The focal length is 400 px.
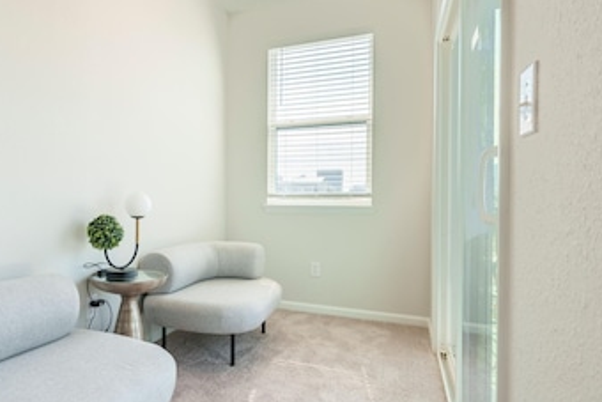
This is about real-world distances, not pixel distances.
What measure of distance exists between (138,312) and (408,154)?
95.1 inches

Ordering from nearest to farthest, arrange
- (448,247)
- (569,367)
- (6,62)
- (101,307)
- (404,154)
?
1. (569,367)
2. (6,62)
3. (101,307)
4. (448,247)
5. (404,154)

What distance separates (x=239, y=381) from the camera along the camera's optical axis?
7.37ft

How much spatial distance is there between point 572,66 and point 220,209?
10.4ft

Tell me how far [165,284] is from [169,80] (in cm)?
151

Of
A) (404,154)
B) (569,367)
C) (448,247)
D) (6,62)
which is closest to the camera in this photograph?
(569,367)

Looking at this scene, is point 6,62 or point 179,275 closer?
point 6,62

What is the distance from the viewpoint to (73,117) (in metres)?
1.96

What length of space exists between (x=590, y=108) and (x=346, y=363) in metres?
2.26

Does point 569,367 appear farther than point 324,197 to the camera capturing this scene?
No

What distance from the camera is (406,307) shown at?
3.52m

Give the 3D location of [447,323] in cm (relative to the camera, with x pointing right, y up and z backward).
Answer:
(86, -77, -283)

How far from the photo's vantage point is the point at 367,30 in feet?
11.6

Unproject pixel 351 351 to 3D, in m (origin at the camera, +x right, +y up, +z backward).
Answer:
(0.28, -1.01, -2.84)

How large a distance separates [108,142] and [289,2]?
7.35 ft

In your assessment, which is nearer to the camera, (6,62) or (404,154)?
(6,62)

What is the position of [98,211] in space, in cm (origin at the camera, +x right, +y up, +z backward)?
(-120, -6, -215)

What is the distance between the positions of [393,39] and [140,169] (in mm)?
2291

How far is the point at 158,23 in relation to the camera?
2.73 m

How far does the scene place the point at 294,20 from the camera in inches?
144

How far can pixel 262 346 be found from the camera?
2.79m

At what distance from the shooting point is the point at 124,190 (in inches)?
93.4

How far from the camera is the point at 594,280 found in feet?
2.23
